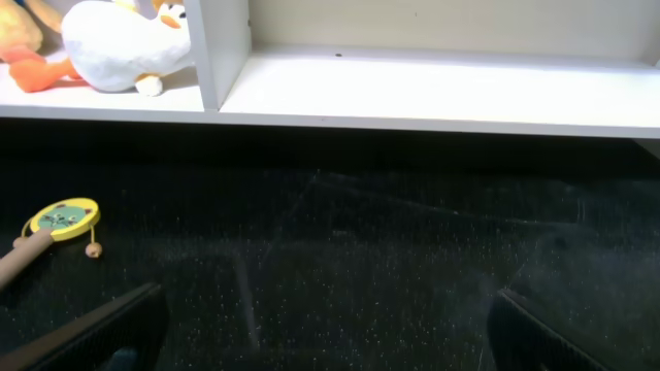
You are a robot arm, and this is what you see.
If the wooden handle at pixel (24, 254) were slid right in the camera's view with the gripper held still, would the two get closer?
yes

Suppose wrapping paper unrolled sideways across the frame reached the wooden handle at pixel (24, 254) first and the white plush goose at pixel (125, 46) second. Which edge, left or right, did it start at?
left

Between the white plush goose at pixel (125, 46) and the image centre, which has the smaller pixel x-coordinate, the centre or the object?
the object

